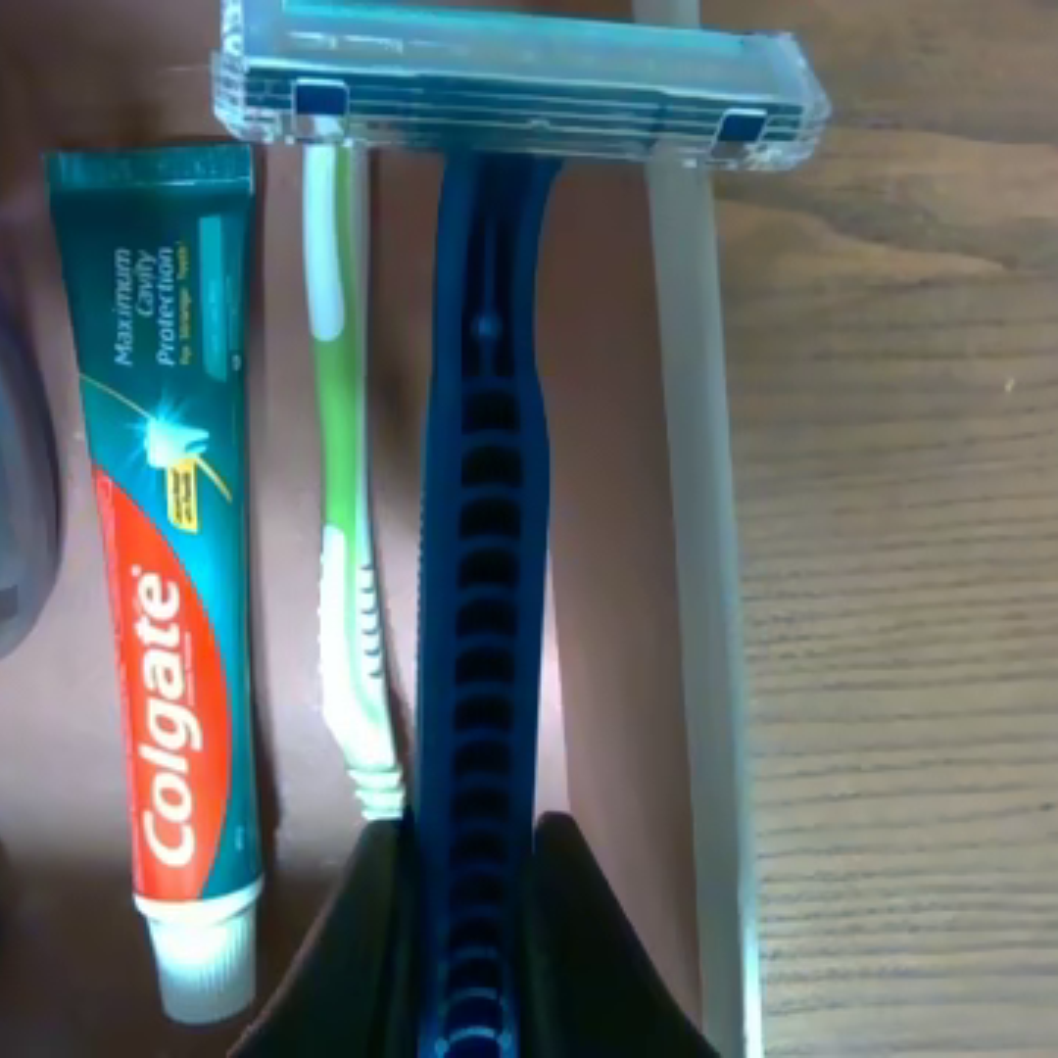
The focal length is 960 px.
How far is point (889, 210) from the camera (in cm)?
17.1
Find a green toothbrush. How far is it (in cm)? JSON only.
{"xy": [357, 706], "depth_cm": 16.1}
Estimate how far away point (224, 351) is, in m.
0.154
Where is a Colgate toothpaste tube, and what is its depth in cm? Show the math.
Location: (148, 204)
Endpoints: (149, 152), (160, 986)
Size in the image = sqrt((160 - 149)^2 + (986 - 152)^2) = 834 px
Physical size: about 13.9 cm
Distance from the camera = focal length * physical size / size in the image = 960 * 13.9 / 834 = 16.0 cm
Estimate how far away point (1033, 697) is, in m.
0.182
